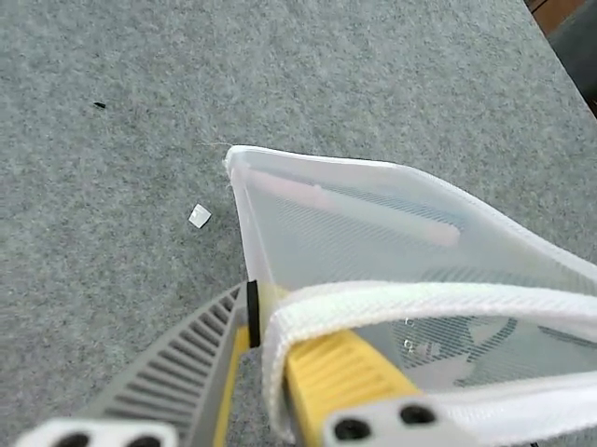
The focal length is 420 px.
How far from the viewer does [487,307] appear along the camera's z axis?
0.11 metres

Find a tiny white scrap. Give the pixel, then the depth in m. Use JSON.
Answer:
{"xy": [200, 217], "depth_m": 0.311}

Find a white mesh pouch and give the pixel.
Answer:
[373,251]

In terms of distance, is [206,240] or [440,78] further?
[440,78]

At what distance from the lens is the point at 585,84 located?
71.5 centimetres

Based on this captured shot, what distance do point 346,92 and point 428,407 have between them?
0.32m

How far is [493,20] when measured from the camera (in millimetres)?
426

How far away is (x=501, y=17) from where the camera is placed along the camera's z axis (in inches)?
16.92

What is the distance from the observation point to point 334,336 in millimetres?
102

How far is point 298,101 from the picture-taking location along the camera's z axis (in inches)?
13.85

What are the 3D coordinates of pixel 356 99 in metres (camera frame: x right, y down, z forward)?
(0.059, -0.102, 0.367)

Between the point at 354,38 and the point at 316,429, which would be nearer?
the point at 316,429

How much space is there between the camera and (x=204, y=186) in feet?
1.04

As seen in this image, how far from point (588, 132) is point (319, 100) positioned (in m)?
0.29

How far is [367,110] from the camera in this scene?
0.37 m

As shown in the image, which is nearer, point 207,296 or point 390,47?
point 207,296

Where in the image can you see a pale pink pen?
(354,207)

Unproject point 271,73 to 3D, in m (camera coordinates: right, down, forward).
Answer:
(-0.014, -0.119, 0.351)

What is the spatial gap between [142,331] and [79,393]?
2.03 inches

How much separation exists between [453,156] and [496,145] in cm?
4.9
